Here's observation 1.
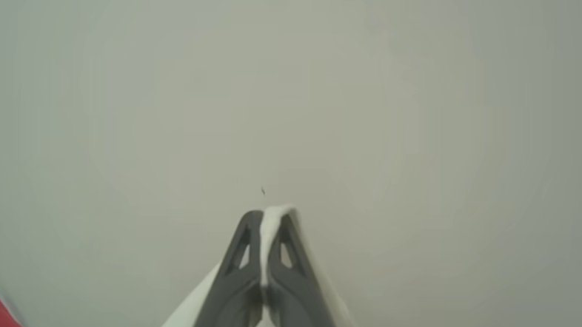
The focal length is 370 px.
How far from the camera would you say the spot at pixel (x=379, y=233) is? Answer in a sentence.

That's 15.0 inches.

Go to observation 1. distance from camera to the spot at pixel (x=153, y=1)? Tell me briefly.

Around 16.3 inches.

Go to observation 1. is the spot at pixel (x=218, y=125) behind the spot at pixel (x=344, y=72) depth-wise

Yes.

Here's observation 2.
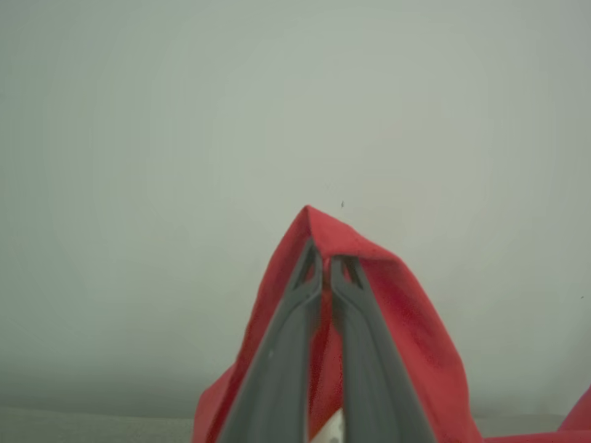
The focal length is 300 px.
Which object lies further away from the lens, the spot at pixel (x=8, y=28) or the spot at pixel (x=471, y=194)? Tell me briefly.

Looks like the spot at pixel (x=471, y=194).

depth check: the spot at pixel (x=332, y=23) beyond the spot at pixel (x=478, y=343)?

No.

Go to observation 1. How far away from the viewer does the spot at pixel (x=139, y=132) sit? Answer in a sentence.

That's 19.4 inches.

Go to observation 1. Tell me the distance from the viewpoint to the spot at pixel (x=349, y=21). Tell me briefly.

About 13.2 inches.

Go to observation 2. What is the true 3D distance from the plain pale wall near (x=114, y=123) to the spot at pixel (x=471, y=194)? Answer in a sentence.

My estimate is 17.0 inches.

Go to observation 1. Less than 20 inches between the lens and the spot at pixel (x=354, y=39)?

Yes.

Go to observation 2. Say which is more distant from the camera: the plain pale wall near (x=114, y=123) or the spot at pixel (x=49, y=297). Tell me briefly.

The spot at pixel (x=49, y=297).

